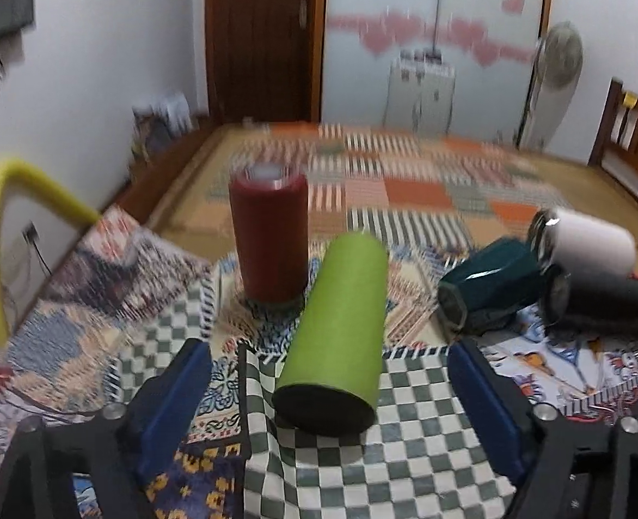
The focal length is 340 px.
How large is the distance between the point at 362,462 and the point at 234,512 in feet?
0.295

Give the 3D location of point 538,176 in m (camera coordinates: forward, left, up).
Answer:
(1.066, -0.850, 0.317)

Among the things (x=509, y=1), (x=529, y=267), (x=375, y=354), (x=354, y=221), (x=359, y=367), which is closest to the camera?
(x=359, y=367)

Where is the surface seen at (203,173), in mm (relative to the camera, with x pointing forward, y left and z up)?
(948, 351, 257)

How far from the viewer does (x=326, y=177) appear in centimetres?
93.0

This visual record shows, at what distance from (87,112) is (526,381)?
1.670m

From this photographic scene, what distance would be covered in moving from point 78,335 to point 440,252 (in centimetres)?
45.9

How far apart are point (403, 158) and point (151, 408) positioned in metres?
1.112

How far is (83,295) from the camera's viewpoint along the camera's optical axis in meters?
0.406

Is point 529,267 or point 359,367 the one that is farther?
point 529,267

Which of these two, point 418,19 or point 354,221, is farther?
point 418,19

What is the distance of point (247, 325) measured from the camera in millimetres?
276

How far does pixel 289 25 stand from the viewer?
211.5cm

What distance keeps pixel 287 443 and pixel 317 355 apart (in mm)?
73

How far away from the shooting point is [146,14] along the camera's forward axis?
4.503 feet

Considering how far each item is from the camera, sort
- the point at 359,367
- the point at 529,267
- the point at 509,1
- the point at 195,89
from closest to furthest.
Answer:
the point at 359,367 < the point at 529,267 < the point at 509,1 < the point at 195,89

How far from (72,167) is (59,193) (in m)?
0.195

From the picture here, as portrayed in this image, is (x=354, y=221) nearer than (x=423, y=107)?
Yes

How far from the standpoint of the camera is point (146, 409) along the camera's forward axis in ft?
0.228

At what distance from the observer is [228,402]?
21.6 centimetres

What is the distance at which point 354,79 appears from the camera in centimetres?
188.6

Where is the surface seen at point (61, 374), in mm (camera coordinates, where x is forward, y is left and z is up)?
(280, 294, -132)

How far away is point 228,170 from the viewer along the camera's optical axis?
96.0 cm
